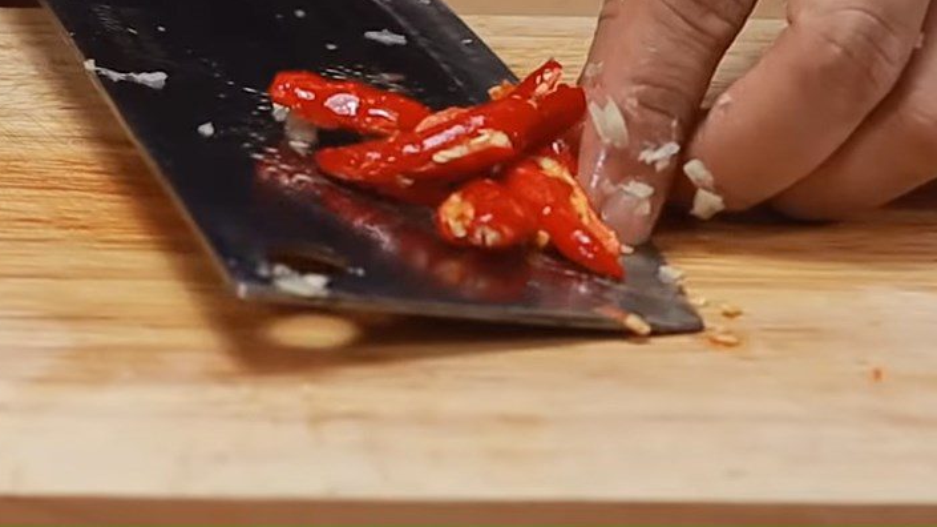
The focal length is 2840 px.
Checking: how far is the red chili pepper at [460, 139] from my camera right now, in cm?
51.1 centimeters.

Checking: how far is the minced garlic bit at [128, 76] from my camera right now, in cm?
53.7 centimeters.

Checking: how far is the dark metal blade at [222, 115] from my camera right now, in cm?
53.1 centimeters.

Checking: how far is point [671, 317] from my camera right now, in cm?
49.1 centimeters.

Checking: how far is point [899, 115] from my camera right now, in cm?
52.3 centimeters.

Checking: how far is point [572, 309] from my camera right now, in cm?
48.3 centimeters.

